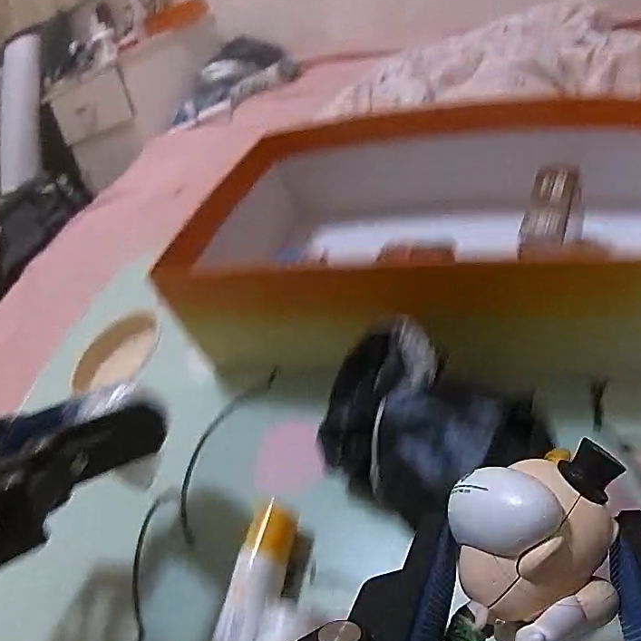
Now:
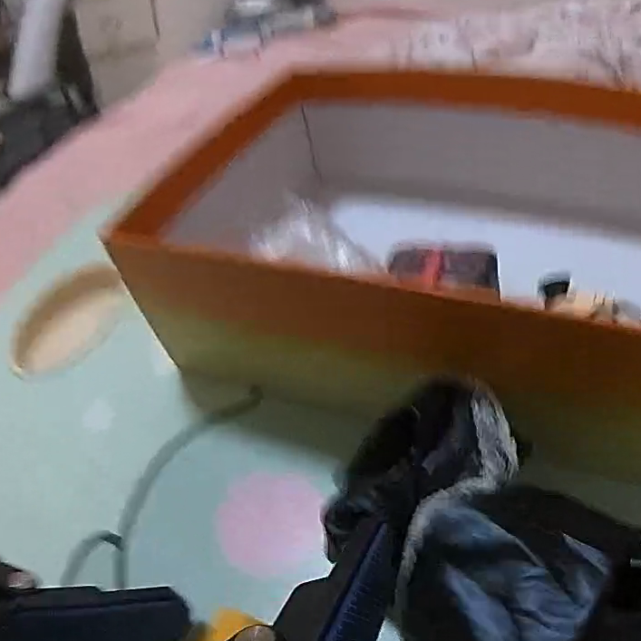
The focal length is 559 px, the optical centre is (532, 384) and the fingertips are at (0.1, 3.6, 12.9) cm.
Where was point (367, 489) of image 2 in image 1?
[342, 407]
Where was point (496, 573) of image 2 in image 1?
[429, 430]
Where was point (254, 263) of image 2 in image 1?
[261, 273]
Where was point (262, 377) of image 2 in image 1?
[280, 359]
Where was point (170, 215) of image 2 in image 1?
[192, 255]
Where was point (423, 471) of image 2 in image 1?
[375, 384]
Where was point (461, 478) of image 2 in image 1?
[399, 380]
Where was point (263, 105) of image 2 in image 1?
[244, 165]
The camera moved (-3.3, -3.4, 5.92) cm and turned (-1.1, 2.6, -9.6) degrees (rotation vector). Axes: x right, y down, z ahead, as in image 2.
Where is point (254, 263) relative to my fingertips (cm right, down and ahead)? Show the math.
Match in image 1: (261, 273)
Lens distortion: too large to triangulate
Depth ≈ 12.5 cm
Right of the camera ≈ -6.9 cm
Down from the camera ≈ -3.0 cm
From the fingertips = (right, down, depth) − fingertips = (-6.9, -3.0, 12.5) − (0.1, 3.6, 12.9) = (-7.0, -6.6, -0.4) cm
Would the fingertips close on that exact spot? no
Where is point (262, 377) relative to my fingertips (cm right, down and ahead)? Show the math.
Match in image 1: (280, 359)
Lens distortion: too large to triangulate
Depth ≈ 17.2 cm
Right of the camera ≈ -9.0 cm
Down from the camera ≈ -0.2 cm
From the fingertips = (right, down, depth) − fingertips = (-9.0, -0.2, 17.2) − (0.1, 3.6, 12.9) = (-9.1, -3.8, 4.3) cm
Would the fingertips close on that exact spot? no
